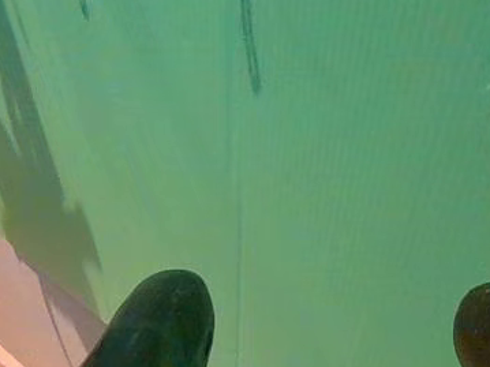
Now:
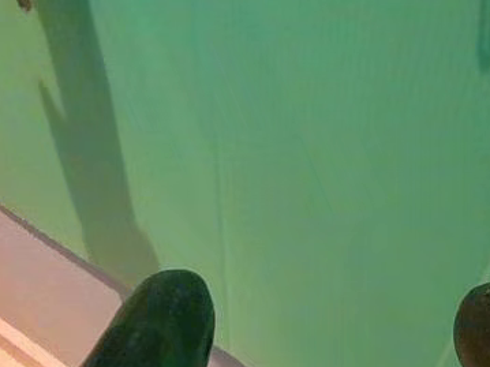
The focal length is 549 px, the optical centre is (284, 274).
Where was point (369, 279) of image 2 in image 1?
out of view
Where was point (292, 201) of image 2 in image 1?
[309, 294]
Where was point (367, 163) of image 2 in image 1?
[386, 270]
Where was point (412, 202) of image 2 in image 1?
[428, 312]
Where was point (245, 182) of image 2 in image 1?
[264, 270]
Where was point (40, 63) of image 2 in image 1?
[77, 138]
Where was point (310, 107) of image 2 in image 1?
[333, 212]
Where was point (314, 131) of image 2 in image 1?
[335, 234]
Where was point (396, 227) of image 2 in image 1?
[411, 333]
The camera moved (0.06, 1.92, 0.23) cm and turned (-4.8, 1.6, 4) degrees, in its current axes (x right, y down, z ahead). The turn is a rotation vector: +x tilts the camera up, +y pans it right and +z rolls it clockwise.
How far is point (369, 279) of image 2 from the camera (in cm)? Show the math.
Match in image 1: out of view, so can't triangulate
Depth by eye ≈ 23.0 cm
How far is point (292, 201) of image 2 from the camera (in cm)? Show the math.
Match in image 1: (309, 294)
Lens distortion: small
Corrected for the turn = (309, 294) rotated by (4.8, -1.6, -4) degrees = (293, 247)
Parallax in y = 247 − 201 = 46 px
Pixels from centre = 247 − 274 = -27 px
Depth = (focal length × move down − pixels from centre × move ahead) / parallax = (549 × 1.92 − (-27) × 0.23) / 46 = (1054.08 − (-6.21)) / 46 = 1060.29 / 46 = 23.0 cm
